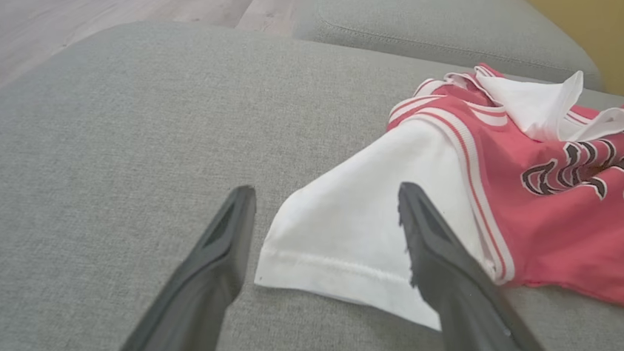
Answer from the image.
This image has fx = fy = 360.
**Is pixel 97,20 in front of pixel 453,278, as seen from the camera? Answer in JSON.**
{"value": false}

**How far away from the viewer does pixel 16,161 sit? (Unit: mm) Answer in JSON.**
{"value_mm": 221}

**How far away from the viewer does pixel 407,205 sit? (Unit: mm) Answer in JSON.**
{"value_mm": 95}

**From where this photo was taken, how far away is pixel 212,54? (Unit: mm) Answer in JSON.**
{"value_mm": 352}

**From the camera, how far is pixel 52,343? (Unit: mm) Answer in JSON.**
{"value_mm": 151}

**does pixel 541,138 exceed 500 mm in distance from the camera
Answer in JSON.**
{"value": false}

